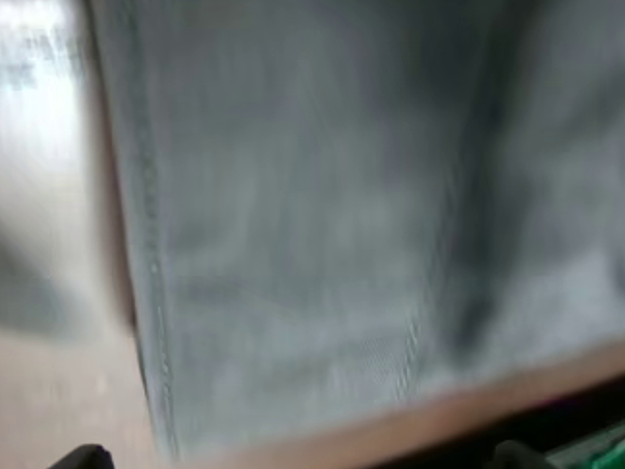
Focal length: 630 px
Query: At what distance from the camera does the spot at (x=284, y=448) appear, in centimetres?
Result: 18.5
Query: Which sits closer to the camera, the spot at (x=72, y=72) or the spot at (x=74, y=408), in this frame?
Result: spot at (x=72, y=72)
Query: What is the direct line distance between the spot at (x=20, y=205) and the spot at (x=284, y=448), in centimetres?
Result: 13.3
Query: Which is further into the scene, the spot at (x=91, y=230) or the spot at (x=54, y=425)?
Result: spot at (x=54, y=425)
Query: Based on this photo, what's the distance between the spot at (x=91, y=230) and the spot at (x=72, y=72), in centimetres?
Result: 2.5
